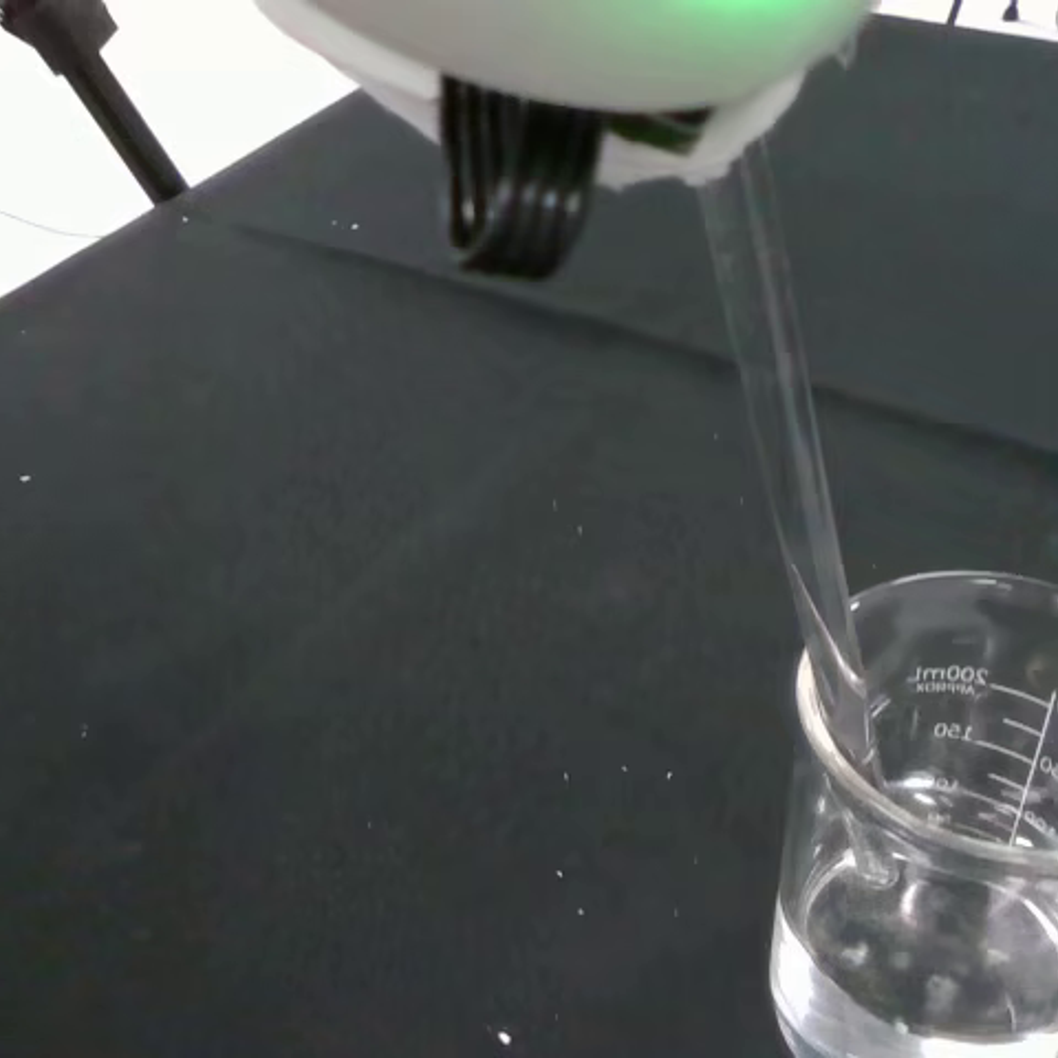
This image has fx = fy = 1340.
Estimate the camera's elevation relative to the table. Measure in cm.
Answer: 28.3
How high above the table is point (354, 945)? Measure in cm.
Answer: 0.0
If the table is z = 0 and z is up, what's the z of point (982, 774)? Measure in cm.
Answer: 4.9
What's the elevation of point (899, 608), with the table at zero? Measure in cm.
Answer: 9.3
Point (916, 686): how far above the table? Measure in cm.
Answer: 7.2
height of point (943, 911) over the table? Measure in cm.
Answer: 7.3
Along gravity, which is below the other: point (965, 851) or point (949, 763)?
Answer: point (949, 763)
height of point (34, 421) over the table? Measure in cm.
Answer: 0.0
